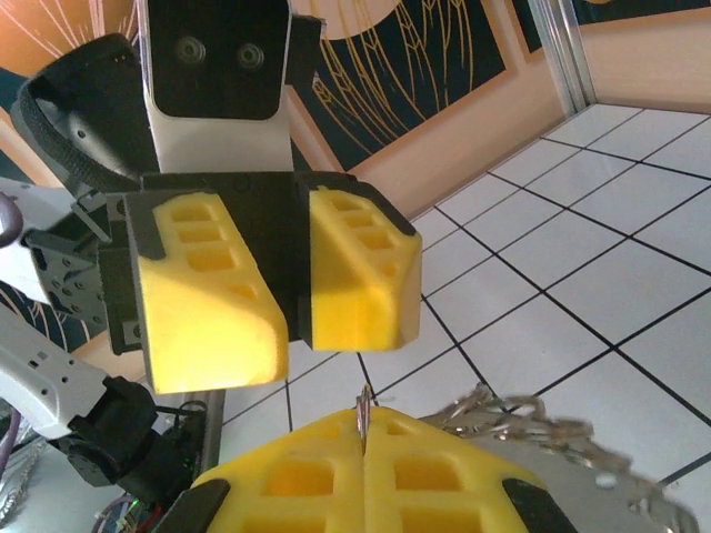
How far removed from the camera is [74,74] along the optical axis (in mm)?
192

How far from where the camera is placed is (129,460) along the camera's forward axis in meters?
0.436

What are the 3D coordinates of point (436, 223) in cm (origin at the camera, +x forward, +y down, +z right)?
(66.2, -7.1, 12.2)

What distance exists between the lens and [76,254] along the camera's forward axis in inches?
9.61

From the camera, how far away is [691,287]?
35.4 cm

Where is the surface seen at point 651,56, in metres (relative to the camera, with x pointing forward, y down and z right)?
(0.570, -0.282, 0.389)

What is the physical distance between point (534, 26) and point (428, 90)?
0.194 metres

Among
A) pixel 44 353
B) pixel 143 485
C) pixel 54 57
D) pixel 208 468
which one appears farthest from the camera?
pixel 54 57

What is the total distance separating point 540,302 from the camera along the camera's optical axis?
429mm

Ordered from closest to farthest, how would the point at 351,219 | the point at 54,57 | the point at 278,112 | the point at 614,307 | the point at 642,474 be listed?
the point at 351,219 < the point at 278,112 < the point at 642,474 < the point at 614,307 < the point at 54,57

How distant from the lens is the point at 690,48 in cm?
51.6

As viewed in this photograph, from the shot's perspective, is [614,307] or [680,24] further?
[680,24]

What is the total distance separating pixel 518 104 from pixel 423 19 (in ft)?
0.693

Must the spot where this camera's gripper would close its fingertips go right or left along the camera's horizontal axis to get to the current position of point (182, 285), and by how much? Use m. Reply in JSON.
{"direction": "left", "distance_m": 0.038}

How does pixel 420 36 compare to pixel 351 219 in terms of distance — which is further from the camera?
pixel 420 36

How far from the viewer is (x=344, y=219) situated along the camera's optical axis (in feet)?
0.439

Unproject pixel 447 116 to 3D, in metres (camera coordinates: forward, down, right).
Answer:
(0.712, -0.253, 0.150)

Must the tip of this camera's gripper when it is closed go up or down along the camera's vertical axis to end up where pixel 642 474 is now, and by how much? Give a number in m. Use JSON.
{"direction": "down", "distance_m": 0.093}

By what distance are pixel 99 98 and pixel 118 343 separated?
0.114 m

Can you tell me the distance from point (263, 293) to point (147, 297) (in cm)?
2.4

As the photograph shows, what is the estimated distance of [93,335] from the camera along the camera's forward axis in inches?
29.02

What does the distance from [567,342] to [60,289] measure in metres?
0.378

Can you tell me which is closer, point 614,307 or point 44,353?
point 614,307

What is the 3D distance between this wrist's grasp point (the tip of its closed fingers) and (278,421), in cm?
43.8

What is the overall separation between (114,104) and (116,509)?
1.648 ft

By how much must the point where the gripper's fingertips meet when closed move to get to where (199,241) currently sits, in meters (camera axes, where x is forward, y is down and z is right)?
(0.017, -0.042, -0.041)

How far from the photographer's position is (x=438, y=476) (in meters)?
0.071
